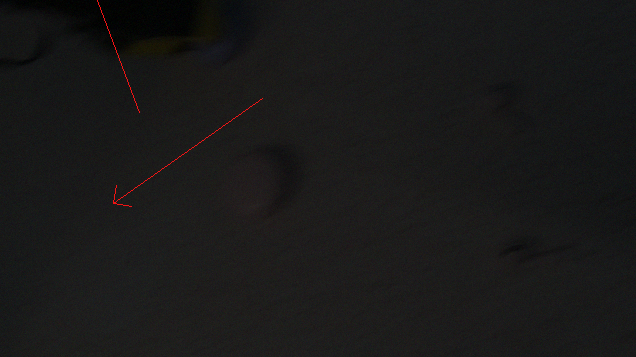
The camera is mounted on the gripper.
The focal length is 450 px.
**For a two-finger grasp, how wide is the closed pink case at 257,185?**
Around 5 cm, I'd say.

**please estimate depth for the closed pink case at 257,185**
Somewhere near 31 cm.

